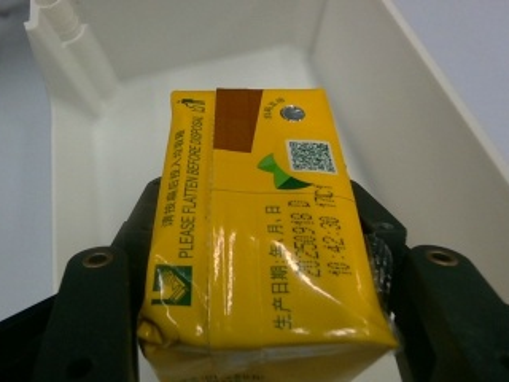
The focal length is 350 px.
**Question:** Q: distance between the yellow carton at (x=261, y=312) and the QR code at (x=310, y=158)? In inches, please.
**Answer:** ~1.5 in

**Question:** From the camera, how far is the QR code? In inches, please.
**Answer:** I'd estimate 3.3 in.

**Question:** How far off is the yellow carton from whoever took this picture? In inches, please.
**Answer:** Maybe 2.5 in.

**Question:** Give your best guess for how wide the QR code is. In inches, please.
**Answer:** About 0.4 in.

